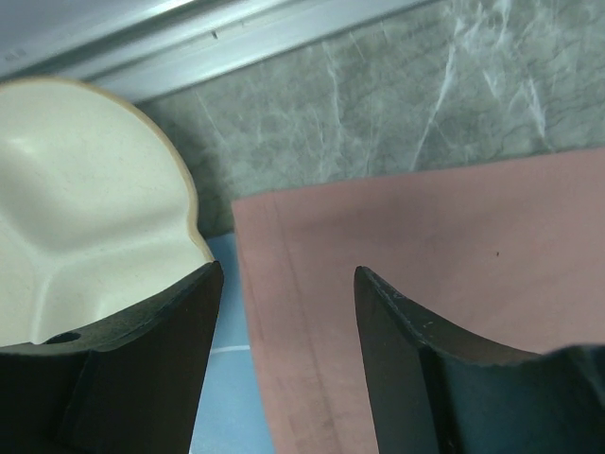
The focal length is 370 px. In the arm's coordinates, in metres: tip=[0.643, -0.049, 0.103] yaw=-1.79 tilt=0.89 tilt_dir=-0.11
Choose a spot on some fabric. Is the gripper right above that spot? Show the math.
Fabric: at (494, 245)
Going straight down, the gripper lands at: (310, 258)
Error right in the image: about 0.107 m
Error up in the image: about 0.008 m
Image right, in the arm's axes = (cos(yaw), sin(yaw)) = (cos(-1.79), sin(-1.79)) = (-0.217, -0.976)
Image up, in the arm's axes = (-sin(yaw), cos(yaw)) = (0.976, -0.217)
Move = error right * image right + error up * image up = 0.107 * (-0.217, -0.976) + 0.008 * (0.976, -0.217) = (-0.015, -0.106) m
New position = tip + move = (0.643, -0.049) + (-0.015, -0.106) = (0.628, -0.155) m
Length of the move = sqrt((-0.015)^2 + (-0.106)^2) = 0.107 m
Lined up (within 0.02 m)? 0.107 >= 0.02, so no
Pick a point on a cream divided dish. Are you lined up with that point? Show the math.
Cream divided dish: at (99, 234)
Going straight down, the gripper lands at: (310, 258)
Error right in the image: about -0.122 m
Error up in the image: about 0.014 m
Image right, in the arm's axes = (cos(yaw), sin(yaw)) = (cos(-1.79), sin(-1.79)) = (-0.217, -0.976)
Image up, in the arm's axes = (-sin(yaw), cos(yaw)) = (0.976, -0.217)
Move = error right * image right + error up * image up = -0.122 * (-0.217, -0.976) + 0.014 * (0.976, -0.217) = (0.040, 0.116) m
New position = tip + move = (0.643, -0.049) + (0.040, 0.116) = (0.683, 0.067) m
Length of the move = sqrt(0.040^2 + 0.116^2) = 0.123 m
Lined up (within 0.02 m)? 0.123 >= 0.02, so no
